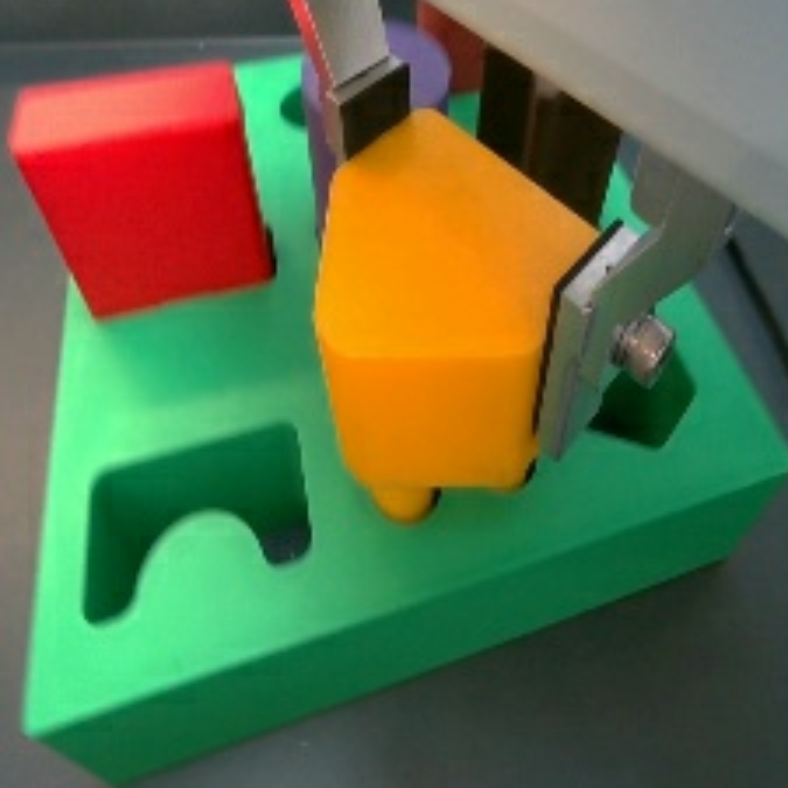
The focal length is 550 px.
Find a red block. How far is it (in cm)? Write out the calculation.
Pixel: (145, 187)
Edge pixels: (41, 208), (250, 166)
Apparent span = sqrt((250 - 41)^2 + (208 - 166)^2) = 213 px
Real span ≈ 6.1 cm
Depth = focal length * real span / apparent span = 550 * 6.1 / 213 = 15.8 cm
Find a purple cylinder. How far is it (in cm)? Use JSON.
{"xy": [432, 71], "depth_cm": 17.7}
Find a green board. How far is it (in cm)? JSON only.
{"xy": [211, 576], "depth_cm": 14.8}
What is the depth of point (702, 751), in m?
0.180
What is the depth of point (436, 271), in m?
0.113
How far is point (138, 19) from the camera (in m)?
0.368
